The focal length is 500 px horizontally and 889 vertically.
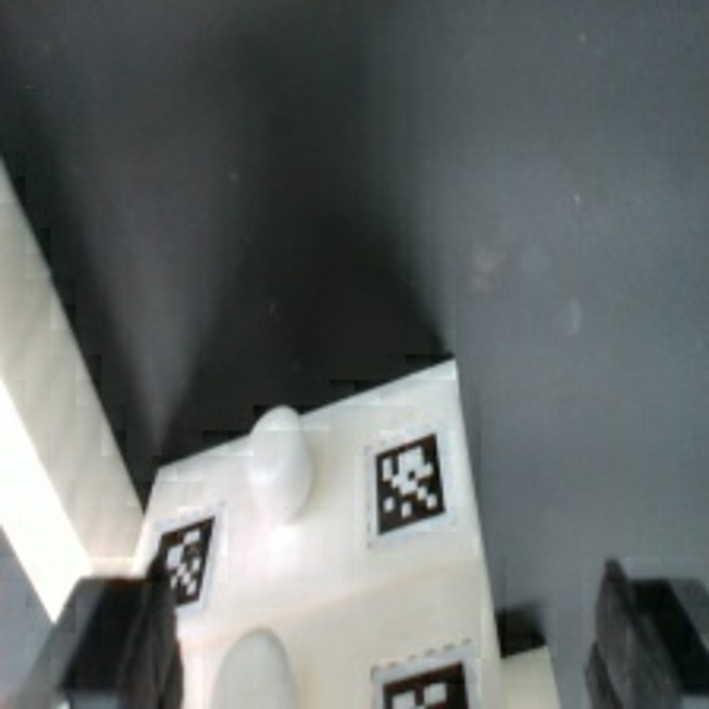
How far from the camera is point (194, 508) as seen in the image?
6.78 inches

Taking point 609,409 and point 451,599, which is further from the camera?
point 609,409

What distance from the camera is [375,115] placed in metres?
0.146

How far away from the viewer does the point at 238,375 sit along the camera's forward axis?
6.87 inches

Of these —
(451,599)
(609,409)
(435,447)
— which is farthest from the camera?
(609,409)

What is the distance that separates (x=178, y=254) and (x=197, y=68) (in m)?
0.035

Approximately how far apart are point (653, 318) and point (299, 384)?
0.397ft

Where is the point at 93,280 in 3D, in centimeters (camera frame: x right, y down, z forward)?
(-8.6, -1.3, 16.2)

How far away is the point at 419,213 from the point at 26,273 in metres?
0.122

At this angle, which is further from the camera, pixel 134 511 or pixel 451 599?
pixel 134 511

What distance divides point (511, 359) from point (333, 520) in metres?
0.069

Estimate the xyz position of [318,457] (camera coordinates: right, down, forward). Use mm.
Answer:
(-14, 20, 167)

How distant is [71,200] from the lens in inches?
6.05

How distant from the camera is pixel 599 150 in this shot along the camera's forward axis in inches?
5.89

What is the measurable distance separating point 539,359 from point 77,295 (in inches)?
6.11

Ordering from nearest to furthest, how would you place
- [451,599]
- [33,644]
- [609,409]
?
1. [451,599]
2. [609,409]
3. [33,644]

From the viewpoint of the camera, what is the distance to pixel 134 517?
0.191 metres

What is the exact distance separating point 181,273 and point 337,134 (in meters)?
0.057

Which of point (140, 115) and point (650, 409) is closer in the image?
point (140, 115)

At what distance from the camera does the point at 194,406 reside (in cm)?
17.9

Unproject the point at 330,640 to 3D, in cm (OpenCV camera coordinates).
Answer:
(-0.8, 4.5, 13.8)

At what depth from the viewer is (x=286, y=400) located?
178 mm

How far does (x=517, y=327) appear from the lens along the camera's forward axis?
0.169 m
